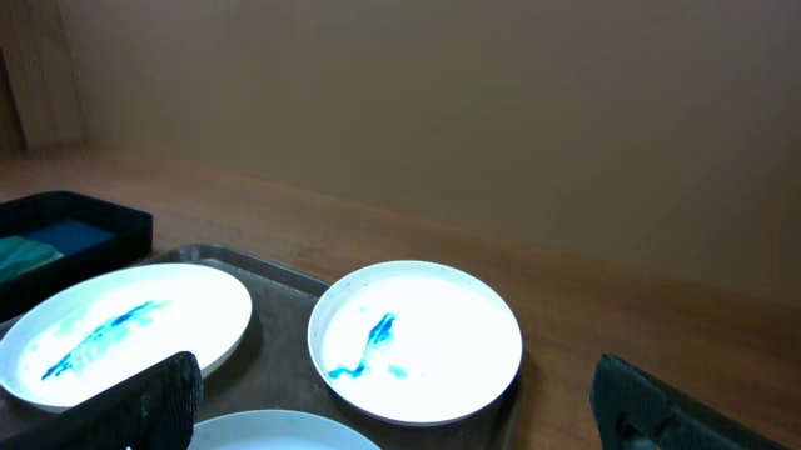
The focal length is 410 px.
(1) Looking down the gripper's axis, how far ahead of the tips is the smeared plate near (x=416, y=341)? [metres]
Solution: 0.22
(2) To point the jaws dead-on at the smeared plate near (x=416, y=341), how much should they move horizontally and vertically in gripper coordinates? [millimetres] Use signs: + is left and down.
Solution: (-16, 178)
